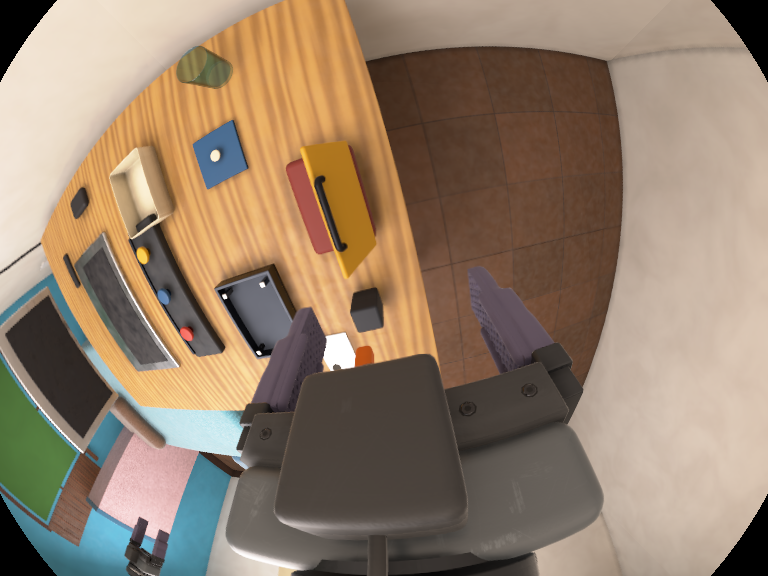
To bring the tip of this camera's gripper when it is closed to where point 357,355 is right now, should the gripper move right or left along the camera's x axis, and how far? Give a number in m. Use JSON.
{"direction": "left", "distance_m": 0.047}

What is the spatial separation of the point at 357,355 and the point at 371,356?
0.022 m

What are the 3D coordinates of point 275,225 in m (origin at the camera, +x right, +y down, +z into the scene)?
(-0.219, -0.126, 0.489)

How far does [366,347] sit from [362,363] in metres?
0.036

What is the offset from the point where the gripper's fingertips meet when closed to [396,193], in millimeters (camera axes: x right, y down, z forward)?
(18, -187, 309)

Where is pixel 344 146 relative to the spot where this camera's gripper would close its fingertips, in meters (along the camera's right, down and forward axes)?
(-0.065, -0.225, 0.196)

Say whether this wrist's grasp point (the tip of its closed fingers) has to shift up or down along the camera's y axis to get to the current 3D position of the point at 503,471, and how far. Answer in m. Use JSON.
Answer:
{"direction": "down", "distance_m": 0.028}

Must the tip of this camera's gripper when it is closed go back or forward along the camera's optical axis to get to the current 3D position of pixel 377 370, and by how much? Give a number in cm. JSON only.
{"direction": "back", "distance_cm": 10.5}

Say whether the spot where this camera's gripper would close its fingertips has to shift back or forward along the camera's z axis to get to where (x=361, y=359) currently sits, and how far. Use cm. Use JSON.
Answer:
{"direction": "forward", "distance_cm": 23.4}

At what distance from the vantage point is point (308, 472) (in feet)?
0.115

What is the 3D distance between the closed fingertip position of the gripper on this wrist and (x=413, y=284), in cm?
40.6

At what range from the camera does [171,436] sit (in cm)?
159.3

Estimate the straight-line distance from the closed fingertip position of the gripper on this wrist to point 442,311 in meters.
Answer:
1.375

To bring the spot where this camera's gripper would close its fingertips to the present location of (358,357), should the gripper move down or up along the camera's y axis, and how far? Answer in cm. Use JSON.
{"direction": "down", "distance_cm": 9.7}

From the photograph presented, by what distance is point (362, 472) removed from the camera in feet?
0.111

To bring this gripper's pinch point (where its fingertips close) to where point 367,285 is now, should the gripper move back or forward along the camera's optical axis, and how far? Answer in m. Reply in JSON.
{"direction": "forward", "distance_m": 0.401}

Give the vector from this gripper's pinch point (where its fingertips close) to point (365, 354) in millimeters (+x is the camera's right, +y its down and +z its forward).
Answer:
(-34, 92, 242)

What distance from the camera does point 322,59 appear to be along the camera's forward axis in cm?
33.6

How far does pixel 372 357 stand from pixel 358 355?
0.88 inches

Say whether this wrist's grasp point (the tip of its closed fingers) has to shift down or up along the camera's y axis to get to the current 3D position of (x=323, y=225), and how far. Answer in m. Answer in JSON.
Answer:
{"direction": "up", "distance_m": 0.121}
